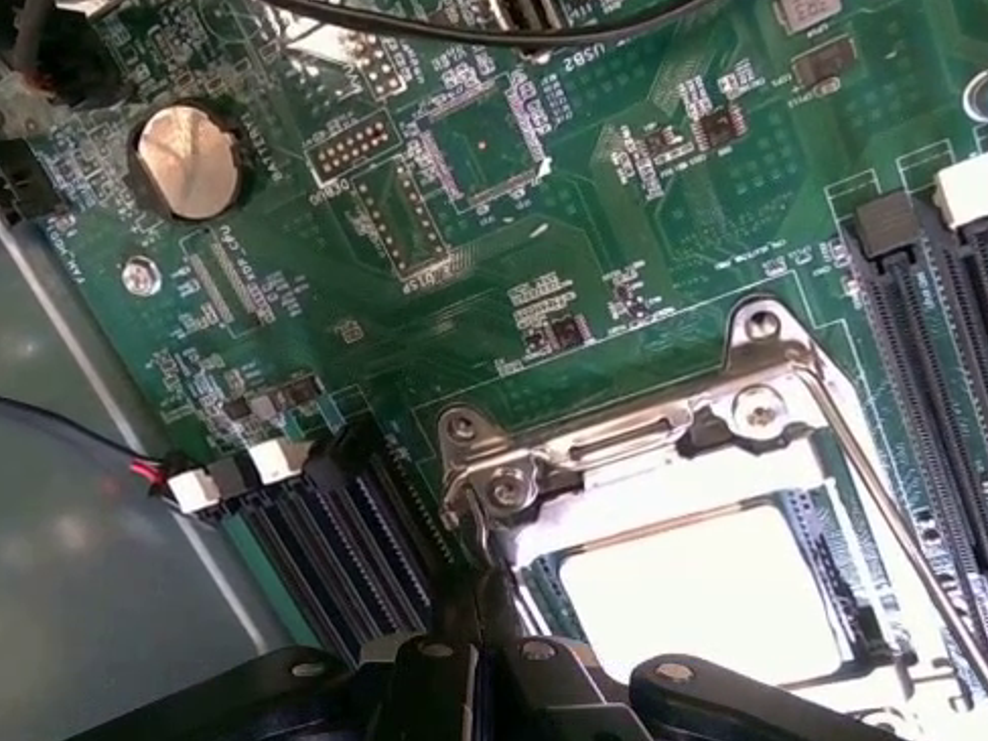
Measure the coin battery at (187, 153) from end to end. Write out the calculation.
Physical size ≈ 2.1 cm
Endpoints: (156, 111), (229, 208)
Size in pixels = √((229 - 156)² + (208 - 111)²) = 121 px
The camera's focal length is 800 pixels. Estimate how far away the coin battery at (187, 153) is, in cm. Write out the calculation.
Distance from the camera = focal length × physical size / size in pixels = 800 × 2.1 / 121 = 13.9 cm
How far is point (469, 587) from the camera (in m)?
0.142
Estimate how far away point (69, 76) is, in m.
0.132
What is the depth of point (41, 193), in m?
0.155
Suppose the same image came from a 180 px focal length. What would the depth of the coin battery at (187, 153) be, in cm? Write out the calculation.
Distance from the camera = focal length × physical size / size in pixels = 180 × 2.1 / 121 = 3.1 cm
